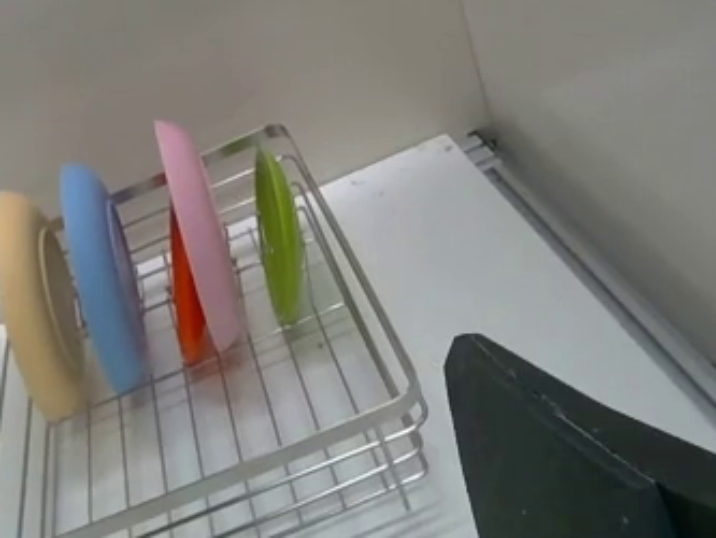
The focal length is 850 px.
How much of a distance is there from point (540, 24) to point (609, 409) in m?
0.642

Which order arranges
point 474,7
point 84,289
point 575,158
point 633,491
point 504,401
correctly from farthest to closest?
point 474,7, point 575,158, point 84,289, point 504,401, point 633,491

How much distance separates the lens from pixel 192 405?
692mm

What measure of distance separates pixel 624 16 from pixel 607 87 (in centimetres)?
7.3

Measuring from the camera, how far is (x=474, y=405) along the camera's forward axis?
13.7 cm

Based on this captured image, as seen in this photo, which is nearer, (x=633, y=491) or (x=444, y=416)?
(x=633, y=491)

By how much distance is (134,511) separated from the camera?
0.513 m

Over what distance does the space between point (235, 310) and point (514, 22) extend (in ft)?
1.151

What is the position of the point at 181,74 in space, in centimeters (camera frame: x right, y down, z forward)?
(-17.3, -19.1, 81.3)

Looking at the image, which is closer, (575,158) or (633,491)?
(633,491)

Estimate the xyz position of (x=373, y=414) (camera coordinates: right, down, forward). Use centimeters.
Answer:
(0.7, 8.2, 49.2)

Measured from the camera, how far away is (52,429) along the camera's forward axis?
28.21 inches

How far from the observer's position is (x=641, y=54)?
57.6 cm

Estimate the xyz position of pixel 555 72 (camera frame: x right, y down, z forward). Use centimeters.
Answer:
(15.8, -16.0, 71.3)

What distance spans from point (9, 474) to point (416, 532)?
360 millimetres

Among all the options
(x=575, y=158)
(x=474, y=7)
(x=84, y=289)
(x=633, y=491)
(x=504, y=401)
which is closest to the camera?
(x=633, y=491)

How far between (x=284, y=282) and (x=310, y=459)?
0.142 metres

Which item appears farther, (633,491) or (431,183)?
(431,183)

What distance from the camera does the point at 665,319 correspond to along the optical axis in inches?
26.80

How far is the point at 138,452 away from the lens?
2.188ft

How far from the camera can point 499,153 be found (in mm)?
911

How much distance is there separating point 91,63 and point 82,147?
0.088m

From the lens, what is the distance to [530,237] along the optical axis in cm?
74.8
